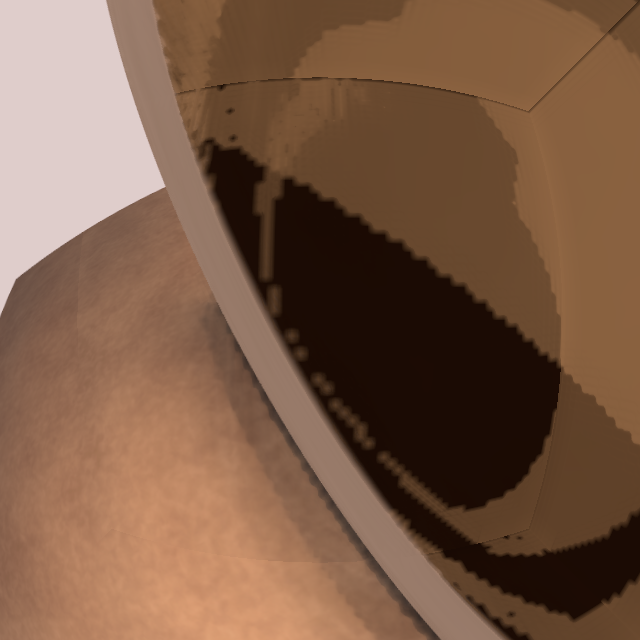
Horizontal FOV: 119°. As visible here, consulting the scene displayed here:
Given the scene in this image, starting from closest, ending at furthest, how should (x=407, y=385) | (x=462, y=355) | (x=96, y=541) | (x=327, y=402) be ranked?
(x=462, y=355), (x=407, y=385), (x=327, y=402), (x=96, y=541)

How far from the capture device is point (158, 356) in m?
1.150

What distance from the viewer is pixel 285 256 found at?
23.4cm

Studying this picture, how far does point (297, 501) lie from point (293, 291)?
2.319 ft

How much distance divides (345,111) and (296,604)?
91.2 cm

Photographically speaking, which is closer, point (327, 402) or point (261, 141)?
point (261, 141)

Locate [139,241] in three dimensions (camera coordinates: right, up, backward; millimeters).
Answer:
(-1279, 556, -1884)

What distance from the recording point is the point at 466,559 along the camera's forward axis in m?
0.189

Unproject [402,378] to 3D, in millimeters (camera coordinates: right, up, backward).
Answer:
(42, -30, -152)

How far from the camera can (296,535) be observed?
67.6 cm

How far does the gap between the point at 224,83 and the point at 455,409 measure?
0.783ft

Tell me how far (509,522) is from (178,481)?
96.0 cm

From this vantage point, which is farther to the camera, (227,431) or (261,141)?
(227,431)

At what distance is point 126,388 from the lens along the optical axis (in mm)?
1058

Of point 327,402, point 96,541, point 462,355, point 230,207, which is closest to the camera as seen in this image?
point 462,355

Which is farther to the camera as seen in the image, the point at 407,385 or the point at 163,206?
the point at 163,206

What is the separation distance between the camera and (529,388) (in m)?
0.074

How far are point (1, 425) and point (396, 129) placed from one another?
6.734 feet

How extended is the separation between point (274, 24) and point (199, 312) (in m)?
1.314

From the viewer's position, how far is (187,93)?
0.268 metres

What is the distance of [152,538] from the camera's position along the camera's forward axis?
671 mm

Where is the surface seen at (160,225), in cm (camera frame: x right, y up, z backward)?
(-117.1, 69.4, -198.8)

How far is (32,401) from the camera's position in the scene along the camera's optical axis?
1.050 meters
